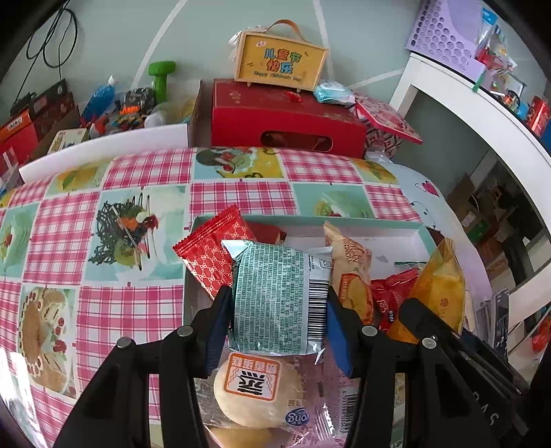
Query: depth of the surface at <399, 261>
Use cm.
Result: About 23.5 cm.
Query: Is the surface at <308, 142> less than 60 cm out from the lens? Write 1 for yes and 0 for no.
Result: 1
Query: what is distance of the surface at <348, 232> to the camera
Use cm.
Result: About 23.2 cm.
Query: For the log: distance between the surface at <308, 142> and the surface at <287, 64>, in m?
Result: About 0.219 m.
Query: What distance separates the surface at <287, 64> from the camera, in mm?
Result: About 373 mm.
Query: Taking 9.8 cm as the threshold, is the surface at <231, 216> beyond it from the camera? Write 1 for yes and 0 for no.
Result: 1
